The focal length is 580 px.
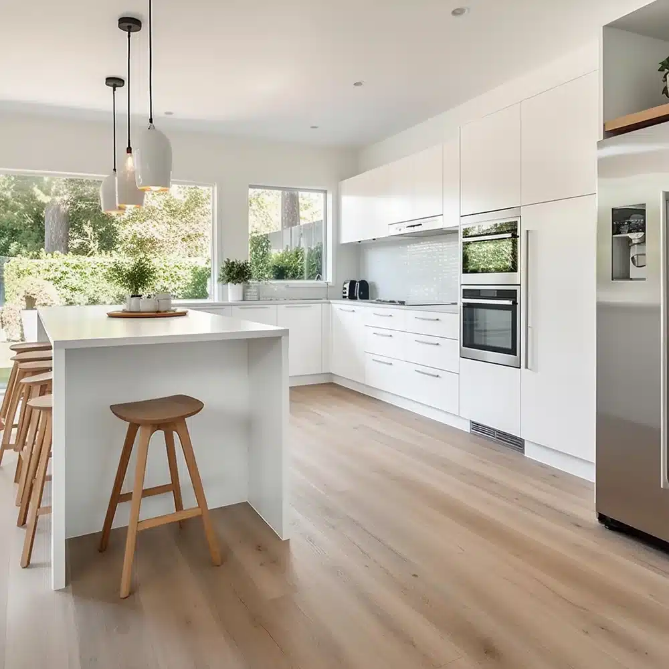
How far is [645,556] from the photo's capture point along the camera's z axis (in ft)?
7.63

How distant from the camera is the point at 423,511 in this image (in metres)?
2.79

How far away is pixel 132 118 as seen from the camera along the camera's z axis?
5195 mm

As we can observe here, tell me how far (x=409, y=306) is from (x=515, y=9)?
7.55 feet

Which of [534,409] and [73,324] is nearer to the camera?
[73,324]

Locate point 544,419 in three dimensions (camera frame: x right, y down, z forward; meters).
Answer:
(1.26, 0.51, 3.48)

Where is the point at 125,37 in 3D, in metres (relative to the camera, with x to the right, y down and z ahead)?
(-1.27, -1.80, 3.53)

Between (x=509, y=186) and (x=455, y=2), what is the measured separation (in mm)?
1144

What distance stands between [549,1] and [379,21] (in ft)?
3.00

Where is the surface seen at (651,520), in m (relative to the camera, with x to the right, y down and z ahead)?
(1.29, 0.76, 2.37)

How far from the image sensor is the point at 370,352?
17.9 ft

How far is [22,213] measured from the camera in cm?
533

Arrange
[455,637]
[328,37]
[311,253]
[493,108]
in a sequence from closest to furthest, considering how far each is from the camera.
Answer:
[455,637] < [328,37] < [493,108] < [311,253]

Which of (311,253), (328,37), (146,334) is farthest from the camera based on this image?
(311,253)

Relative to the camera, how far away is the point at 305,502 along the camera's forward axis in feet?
9.49

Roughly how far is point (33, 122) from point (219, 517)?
4290 millimetres

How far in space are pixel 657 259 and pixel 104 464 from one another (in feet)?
8.01

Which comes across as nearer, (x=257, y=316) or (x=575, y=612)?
(x=575, y=612)

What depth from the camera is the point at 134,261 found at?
5.66 m

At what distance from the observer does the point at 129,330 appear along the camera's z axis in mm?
2393

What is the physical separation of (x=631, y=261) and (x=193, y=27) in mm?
2720

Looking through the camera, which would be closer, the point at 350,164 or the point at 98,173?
the point at 98,173

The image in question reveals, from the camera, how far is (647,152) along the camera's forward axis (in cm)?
233
